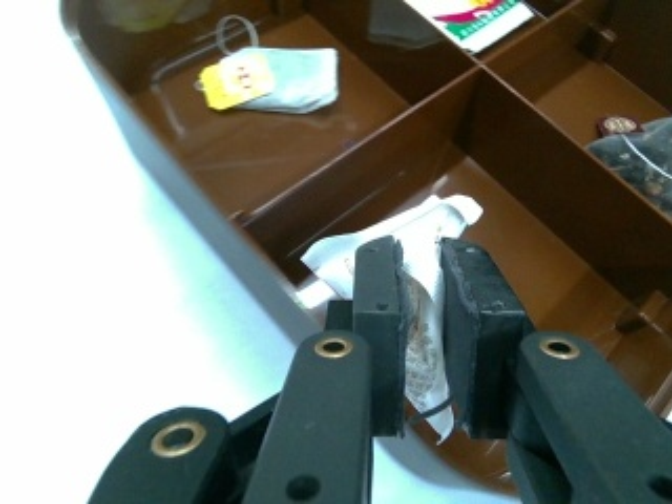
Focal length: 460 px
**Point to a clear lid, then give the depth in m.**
No clear lid in view, so I can't say.

**How far off is the white paper sachet at pixel (410,234) from whoever took this picture? Reply in plain English.**
Along the camera's viewing axis, the white paper sachet at pixel (410,234) is 0.111 meters out.

**is the yellow tag closer than 0.11 meters to the camera
Write 1 for yes and 0 for no.**
0

**Report the depth value at the dark pyramid tea bag. Reply in plain English.**
Seen from the camera, the dark pyramid tea bag lies at a depth of 0.210 meters.

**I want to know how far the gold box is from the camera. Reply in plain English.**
I can't find the gold box in this picture.

